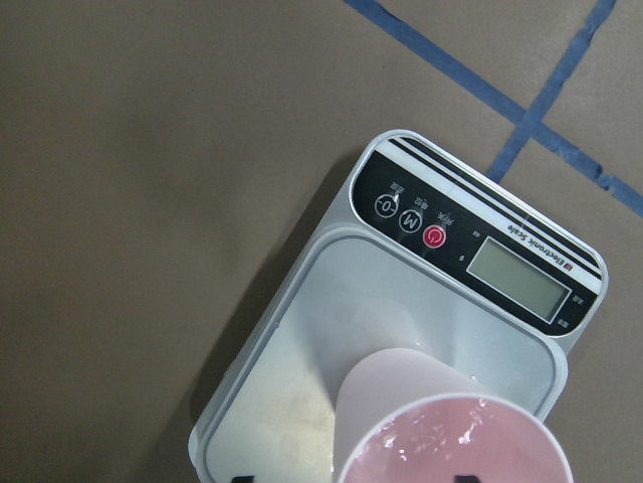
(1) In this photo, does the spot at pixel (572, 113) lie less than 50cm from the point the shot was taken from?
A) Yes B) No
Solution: A) Yes
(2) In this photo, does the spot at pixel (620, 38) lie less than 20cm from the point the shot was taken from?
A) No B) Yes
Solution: A) No
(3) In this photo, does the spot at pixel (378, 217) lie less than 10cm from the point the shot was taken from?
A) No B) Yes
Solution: A) No
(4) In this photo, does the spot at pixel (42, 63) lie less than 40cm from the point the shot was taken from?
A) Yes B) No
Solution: A) Yes
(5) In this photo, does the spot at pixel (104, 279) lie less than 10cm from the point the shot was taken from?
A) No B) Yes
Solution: A) No
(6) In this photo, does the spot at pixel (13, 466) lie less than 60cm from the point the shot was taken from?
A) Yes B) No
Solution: A) Yes
